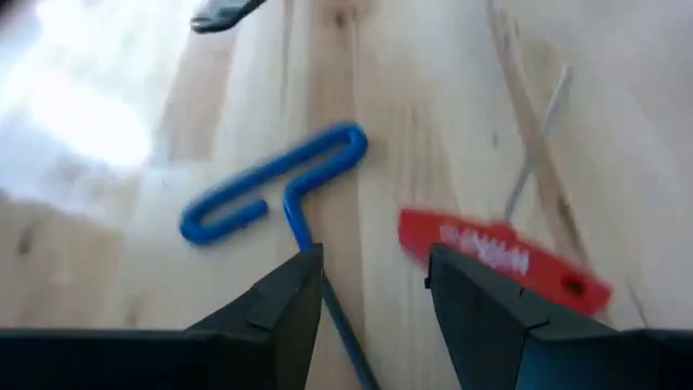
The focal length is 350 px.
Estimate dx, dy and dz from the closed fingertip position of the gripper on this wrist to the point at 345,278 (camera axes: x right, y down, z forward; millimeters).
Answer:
(-11, 15, 38)

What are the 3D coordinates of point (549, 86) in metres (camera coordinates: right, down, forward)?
(0.100, -0.056, 0.173)

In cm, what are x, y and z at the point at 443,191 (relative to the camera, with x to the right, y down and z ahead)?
(4.3, -0.3, 15.8)

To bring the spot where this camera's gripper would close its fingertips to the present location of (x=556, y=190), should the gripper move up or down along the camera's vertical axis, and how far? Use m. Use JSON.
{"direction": "up", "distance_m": 0.022}

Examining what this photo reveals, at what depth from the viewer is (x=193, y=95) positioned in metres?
0.236

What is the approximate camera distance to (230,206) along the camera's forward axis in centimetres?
18.0

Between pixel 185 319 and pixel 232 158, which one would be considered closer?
pixel 185 319

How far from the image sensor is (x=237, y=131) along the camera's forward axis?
0.683 feet

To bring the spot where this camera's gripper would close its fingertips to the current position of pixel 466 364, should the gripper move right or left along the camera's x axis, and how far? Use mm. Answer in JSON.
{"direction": "right", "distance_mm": 17}

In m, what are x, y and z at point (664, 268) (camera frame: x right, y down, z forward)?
(0.112, 0.025, 0.123)

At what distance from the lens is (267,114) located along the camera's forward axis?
8.26 inches

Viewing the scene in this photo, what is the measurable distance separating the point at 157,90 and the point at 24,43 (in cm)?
21.4

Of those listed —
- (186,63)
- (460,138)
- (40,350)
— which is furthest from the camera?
(186,63)

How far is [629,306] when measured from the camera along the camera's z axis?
0.394ft

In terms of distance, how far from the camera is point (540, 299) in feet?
0.225

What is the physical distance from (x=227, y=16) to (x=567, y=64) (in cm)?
24.2

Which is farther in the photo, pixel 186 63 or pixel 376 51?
pixel 186 63

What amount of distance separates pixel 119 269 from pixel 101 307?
19mm

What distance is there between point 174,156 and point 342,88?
10.8 centimetres

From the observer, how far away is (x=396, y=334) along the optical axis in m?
0.133

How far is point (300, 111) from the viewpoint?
0.204 m

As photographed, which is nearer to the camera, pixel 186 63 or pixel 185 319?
pixel 185 319

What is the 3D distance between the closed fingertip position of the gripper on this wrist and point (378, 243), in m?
0.043

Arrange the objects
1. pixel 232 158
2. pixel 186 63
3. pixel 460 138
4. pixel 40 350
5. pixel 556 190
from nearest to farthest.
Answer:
1. pixel 40 350
2. pixel 556 190
3. pixel 460 138
4. pixel 232 158
5. pixel 186 63

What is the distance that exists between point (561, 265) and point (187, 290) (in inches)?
6.11

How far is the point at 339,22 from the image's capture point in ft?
0.786

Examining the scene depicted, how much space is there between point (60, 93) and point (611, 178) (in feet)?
1.221
